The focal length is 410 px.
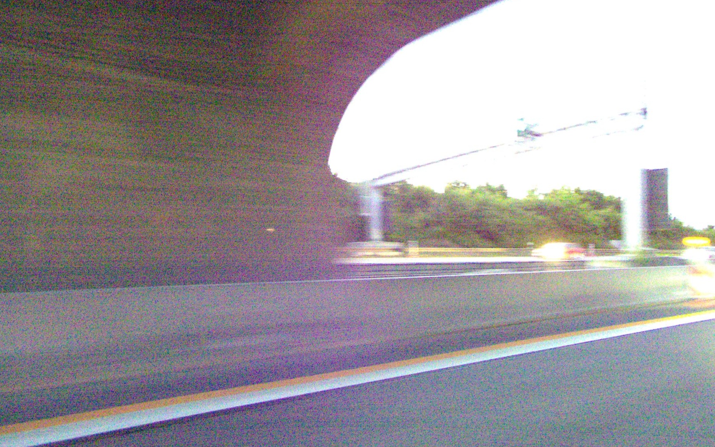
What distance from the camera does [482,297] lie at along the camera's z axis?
6.66 meters

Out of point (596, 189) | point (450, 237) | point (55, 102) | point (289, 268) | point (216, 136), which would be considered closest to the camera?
point (55, 102)

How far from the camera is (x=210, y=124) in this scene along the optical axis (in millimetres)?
7296

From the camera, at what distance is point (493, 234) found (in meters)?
43.7

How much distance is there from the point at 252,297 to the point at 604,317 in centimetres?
645

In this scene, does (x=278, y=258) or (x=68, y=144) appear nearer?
(x=68, y=144)

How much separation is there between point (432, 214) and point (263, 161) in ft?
114

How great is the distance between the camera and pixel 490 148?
936 inches

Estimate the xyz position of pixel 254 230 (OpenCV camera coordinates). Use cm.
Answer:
(-191, 13, 765)

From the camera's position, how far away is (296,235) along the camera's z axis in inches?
315

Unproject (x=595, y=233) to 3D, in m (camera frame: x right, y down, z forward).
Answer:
(30.58, 1.23, 51.51)

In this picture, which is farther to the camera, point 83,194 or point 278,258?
point 278,258

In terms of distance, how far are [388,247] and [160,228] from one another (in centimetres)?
2935

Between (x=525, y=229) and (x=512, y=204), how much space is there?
10.6ft

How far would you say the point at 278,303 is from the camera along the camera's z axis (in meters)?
4.98

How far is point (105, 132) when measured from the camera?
6580 mm

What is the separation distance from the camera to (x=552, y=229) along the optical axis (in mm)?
47503

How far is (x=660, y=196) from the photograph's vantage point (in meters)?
16.5

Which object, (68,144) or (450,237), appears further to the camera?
(450,237)

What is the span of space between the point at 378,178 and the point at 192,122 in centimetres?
2889

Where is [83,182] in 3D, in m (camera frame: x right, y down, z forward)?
(-4.21, -0.61, 6.45)

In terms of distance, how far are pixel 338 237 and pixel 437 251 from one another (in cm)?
2805

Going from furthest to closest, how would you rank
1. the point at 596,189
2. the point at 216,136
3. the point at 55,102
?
the point at 596,189 → the point at 216,136 → the point at 55,102
